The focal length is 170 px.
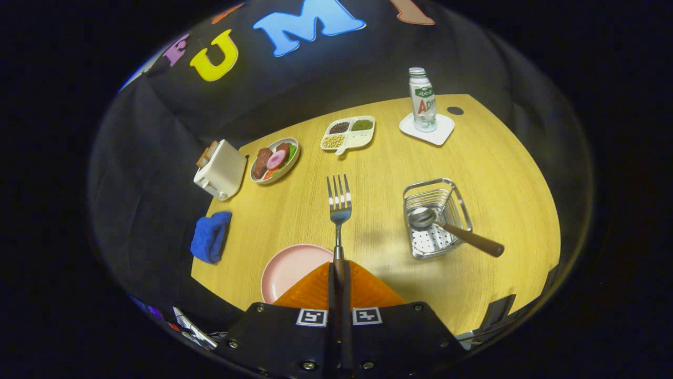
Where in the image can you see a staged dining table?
[489, 173]

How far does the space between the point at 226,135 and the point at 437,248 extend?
1.065m

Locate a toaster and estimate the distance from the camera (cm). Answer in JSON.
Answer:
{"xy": [221, 170], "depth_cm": 45.9}

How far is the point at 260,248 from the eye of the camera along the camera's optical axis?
349mm

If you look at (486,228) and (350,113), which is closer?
(486,228)

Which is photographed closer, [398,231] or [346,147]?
[398,231]

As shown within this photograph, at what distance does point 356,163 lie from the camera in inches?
15.80

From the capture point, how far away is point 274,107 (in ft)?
2.015

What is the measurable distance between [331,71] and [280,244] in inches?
25.53

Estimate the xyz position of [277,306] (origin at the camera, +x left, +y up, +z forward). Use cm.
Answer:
(3.2, -6.4, 6.6)

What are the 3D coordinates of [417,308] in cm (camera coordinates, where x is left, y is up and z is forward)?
(-3.9, -6.4, 6.2)

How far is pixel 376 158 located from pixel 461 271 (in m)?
0.319

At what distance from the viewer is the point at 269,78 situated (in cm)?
48.0

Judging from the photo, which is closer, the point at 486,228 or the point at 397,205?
the point at 486,228

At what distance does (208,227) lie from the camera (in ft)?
1.242

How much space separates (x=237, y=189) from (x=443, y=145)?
25.02 inches

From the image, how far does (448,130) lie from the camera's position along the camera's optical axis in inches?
13.32

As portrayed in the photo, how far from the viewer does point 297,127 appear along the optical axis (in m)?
0.666

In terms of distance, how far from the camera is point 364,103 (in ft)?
1.906
